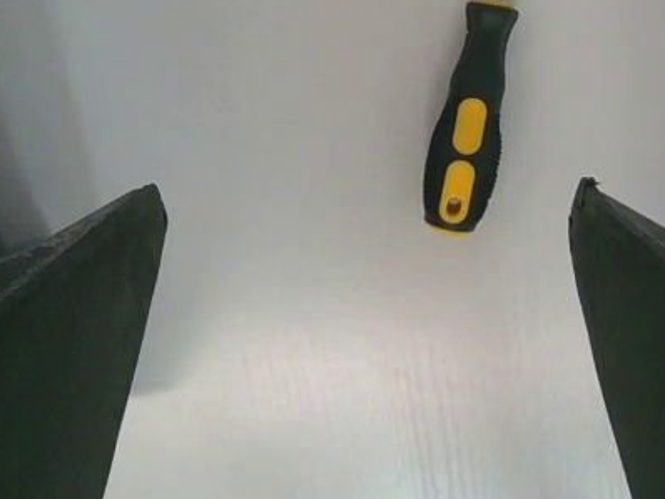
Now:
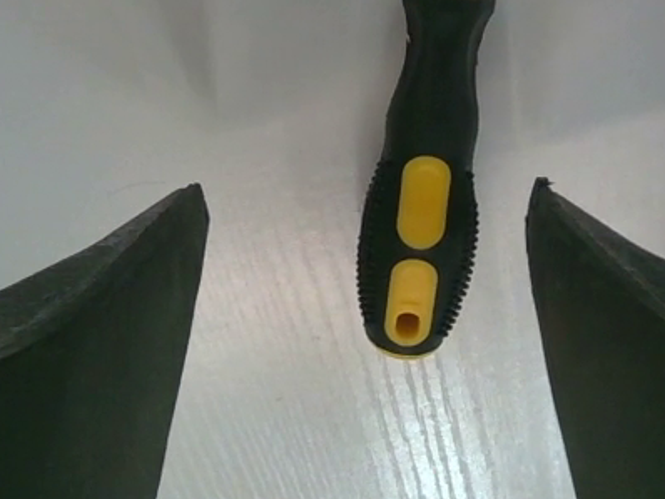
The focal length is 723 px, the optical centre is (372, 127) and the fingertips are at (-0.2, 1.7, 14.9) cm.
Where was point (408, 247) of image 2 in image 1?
[458, 153]
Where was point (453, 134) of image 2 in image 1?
[490, 87]
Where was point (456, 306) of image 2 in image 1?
[485, 201]
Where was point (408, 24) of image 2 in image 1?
[467, 24]
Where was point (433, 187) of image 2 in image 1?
[476, 117]
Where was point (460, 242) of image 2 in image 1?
[490, 155]
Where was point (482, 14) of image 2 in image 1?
[511, 19]
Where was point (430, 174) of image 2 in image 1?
[474, 109]
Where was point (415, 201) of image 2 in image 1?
[464, 124]
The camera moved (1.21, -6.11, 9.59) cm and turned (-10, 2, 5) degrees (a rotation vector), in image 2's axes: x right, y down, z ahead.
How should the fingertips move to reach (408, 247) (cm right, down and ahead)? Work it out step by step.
Same point in image 1: (458, 153)
Lens distortion: small
Corrected for the turn = (458, 153) rotated by (10, -2, -5) degrees = (430, 20)
Shift in y = 20 − 247 = -227 px
Pixels from centre = 20 − 127 = -107 px
Depth = (focal length × move down − pixels from centre × move ahead) ÷ shift = (723 × (-6.11) − (-107) × 9.59) ÷ (-227) = (-4417.53 − (-1026.13)) ÷ (-227) = -3391.4 ÷ (-227) = 14.9 cm
Right of the camera = (x − centre x) × depth ÷ focal length = (408 − 372) × 14.9 ÷ 723 = 0.7 cm
Down from the camera = (y − centre y) × depth ÷ focal length = (247 − 127) × 14.9 ÷ 723 = 2.5 cm
From the fingertips = (right, down, depth) − fingertips = (0.7, 2.5, 14.9) − (-0.2, 1.7, 14.9) = (0.9, 0.8, 0.0) cm
Between the fingers? yes
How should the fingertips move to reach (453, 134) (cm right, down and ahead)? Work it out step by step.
Same point in image 1: (490, 87)
Lens distortion: small
Corrected for the turn = (490, 87) rotated by (10, -2, -5) degrees = (457, -51)
Shift in y = -51 − 134 = -185 px
Pixels from centre = -51 − 127 = -178 px
Depth = (focal length × move down − pixels from centre × move ahead) ÷ shift = (723 × (-6.11) − (-178) × 9.59) ÷ (-185) = (-4417.53 − (-1707.02)) ÷ (-185) = -2710.51 ÷ (-185) = 14.7 cm
Right of the camera = (x − centre x) × depth ÷ focal length = (453 − 372) × 14.7 ÷ 723 = 1.6 cm
Down from the camera = (y − centre y) × depth ÷ focal length = (134 − 127) × 14.7 ÷ 723 = 0.1 cm
From the fingertips = (right, down, depth) − fingertips = (1.6, 0.1, 14.7) − (-0.2, 1.7, 14.9) = (1.8, -1.6, -0.2) cm
Between the fingers? maybe
